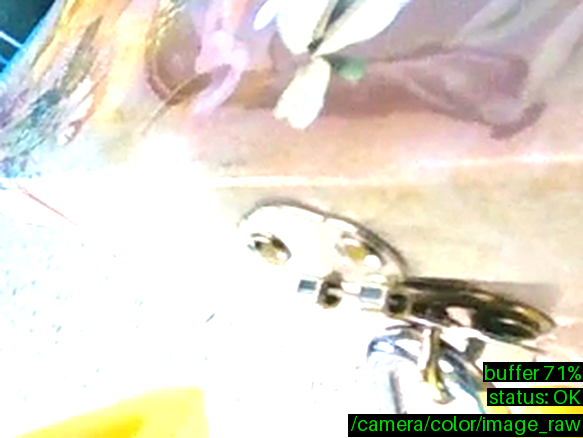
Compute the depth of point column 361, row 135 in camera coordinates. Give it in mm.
71 millimeters
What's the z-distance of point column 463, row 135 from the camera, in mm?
61 millimeters
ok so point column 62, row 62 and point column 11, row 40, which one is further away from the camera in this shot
Point column 11, row 40
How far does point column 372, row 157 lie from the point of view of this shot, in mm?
69 millimeters
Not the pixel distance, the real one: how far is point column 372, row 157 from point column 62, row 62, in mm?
110 millimeters
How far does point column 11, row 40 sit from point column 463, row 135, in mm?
720 millimeters
